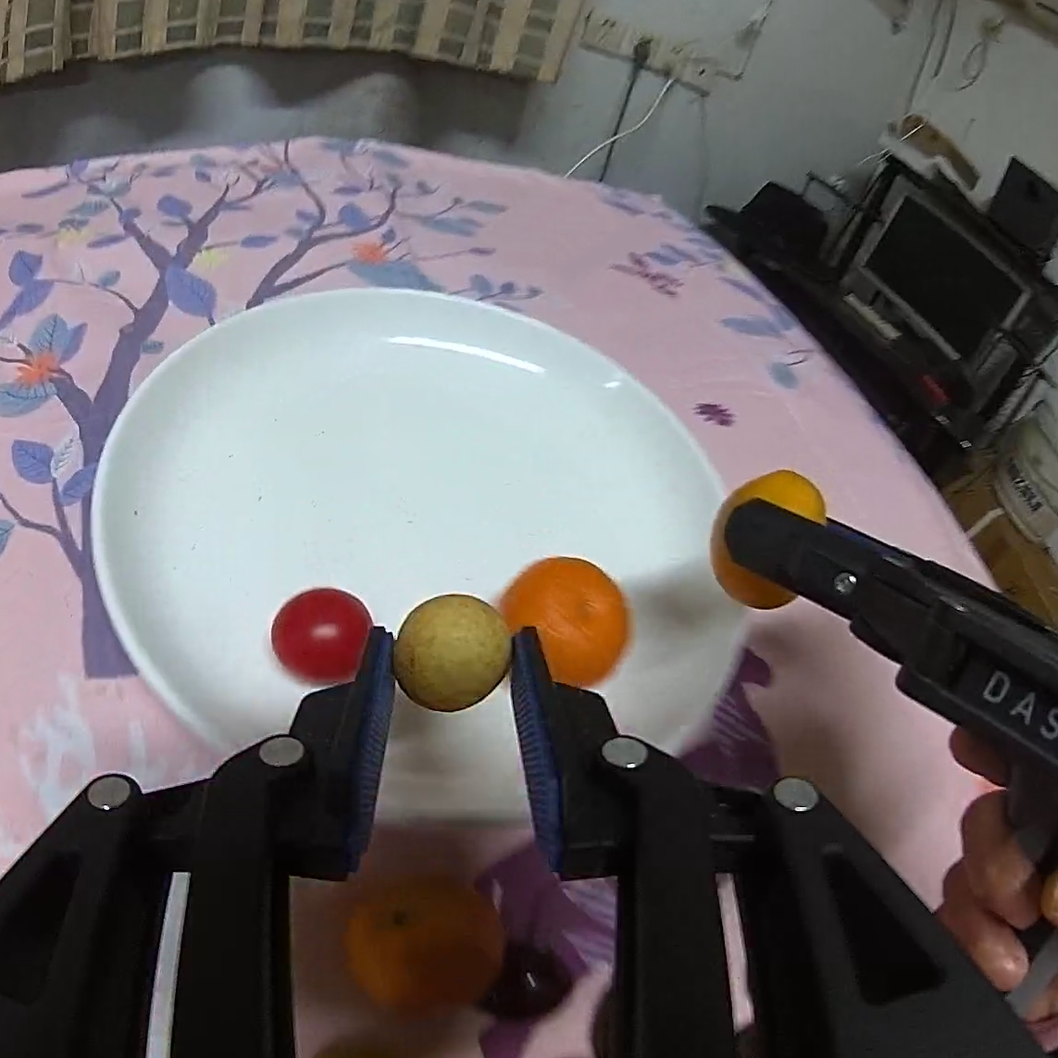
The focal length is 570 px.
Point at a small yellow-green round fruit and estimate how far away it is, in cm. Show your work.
Pixel: (452, 651)
Edges: (453, 594), (453, 712)
Size in the image = 712 − 594 = 118 px
Actual size ≈ 2.5 cm
Depth = focal length × actual size ÷ size in the image = 570 × 2.5 ÷ 118 = 12.1 cm
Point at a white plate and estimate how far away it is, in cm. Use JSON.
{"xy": [385, 433], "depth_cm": 25.5}
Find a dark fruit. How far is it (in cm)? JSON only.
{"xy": [524, 989], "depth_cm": 12.7}
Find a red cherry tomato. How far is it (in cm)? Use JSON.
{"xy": [322, 632], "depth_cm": 16.1}
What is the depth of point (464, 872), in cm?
15.0
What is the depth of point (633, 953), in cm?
4.3
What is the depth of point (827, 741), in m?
0.203
